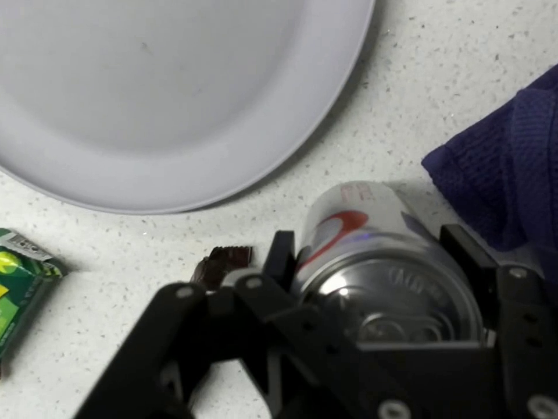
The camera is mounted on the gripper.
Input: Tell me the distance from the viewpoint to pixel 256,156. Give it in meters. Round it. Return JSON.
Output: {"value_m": 0.23}
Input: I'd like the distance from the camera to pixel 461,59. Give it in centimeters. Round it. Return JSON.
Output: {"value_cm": 21}
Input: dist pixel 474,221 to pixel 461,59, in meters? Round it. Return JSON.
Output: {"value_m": 0.08}
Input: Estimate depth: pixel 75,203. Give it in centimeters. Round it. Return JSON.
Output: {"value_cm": 24}
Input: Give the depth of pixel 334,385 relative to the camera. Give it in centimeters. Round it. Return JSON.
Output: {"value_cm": 8}
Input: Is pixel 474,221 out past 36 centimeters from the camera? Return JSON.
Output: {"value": false}
